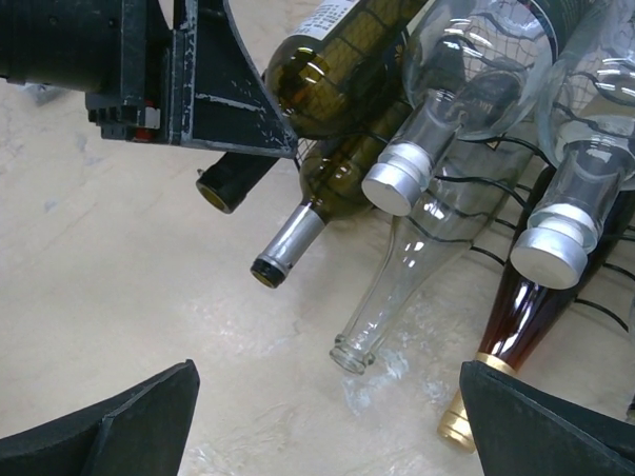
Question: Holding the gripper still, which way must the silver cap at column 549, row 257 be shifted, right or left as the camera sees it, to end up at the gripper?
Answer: left

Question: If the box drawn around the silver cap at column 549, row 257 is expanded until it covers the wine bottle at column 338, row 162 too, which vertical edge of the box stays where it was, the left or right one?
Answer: right

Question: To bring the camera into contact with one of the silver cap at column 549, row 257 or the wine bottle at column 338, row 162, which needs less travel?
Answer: the silver cap

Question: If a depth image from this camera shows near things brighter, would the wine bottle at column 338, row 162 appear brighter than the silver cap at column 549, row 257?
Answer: no

